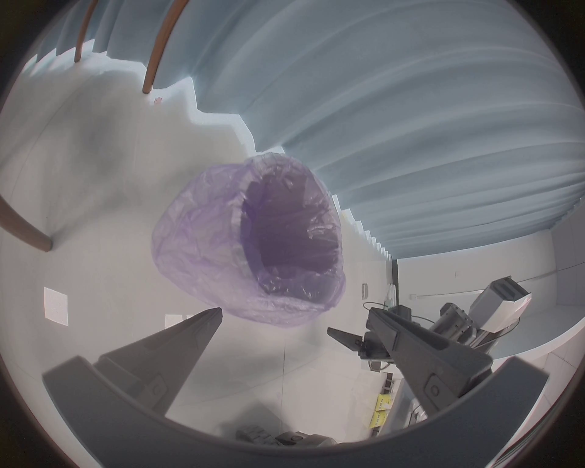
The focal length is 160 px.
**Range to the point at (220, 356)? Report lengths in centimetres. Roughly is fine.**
I'd say 30 centimetres.

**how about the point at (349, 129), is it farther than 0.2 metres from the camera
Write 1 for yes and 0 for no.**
1

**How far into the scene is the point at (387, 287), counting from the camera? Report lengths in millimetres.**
About 1727 millimetres.

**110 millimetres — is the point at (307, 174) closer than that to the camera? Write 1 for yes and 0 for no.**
0

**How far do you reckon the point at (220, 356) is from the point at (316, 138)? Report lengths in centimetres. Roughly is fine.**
My estimate is 67 centimetres.

